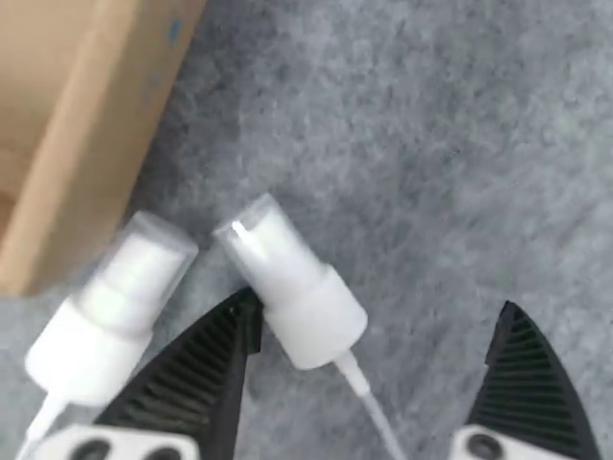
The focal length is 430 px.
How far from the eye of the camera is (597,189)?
14.1 cm

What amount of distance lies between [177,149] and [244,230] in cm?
3.0

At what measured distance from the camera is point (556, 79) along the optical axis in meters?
0.133

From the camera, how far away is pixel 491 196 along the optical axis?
13.0 centimetres

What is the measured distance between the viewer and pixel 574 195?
0.457 ft

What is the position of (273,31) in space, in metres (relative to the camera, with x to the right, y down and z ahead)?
(-0.011, -0.054, 0.117)

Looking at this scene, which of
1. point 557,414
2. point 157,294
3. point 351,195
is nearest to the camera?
point 557,414

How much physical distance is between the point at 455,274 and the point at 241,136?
0.073 meters

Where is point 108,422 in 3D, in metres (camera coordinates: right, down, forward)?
(-0.038, 0.035, 0.079)

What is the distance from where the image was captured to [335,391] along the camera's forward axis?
12.4 cm

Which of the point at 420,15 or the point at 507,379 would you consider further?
the point at 420,15

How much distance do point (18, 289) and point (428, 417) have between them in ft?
0.370

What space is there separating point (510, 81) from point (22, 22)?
0.438 feet

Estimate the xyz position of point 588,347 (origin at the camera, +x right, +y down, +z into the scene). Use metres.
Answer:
(0.088, 0.037, 0.139)

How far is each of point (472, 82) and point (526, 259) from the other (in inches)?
2.17

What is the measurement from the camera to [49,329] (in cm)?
9.7

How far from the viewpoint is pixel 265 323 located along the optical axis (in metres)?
0.120

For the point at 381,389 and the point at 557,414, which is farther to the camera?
the point at 381,389

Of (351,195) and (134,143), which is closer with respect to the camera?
(134,143)

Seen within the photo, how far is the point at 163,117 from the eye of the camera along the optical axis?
11.0 cm

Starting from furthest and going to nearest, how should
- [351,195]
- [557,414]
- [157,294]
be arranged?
[351,195], [157,294], [557,414]

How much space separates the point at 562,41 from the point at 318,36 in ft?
0.250

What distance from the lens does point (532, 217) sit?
0.440 feet
